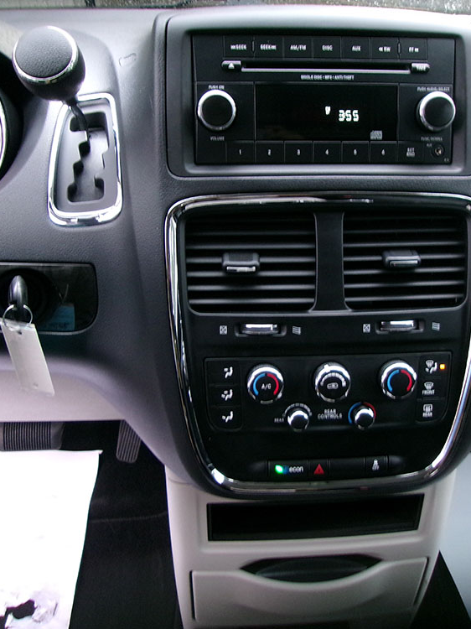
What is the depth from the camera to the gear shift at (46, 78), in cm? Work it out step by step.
Edge pixels: (24, 33), (87, 130)
Real size parallel to the image plane ≈ 7.6 cm
Apparent size = √((87 - 24)² + (130 - 33)²) = 116 px
Focal length ≈ 650 px
Depth = focal length × real size / apparent size = 650 × 7.6 / 116 = 42.6 cm
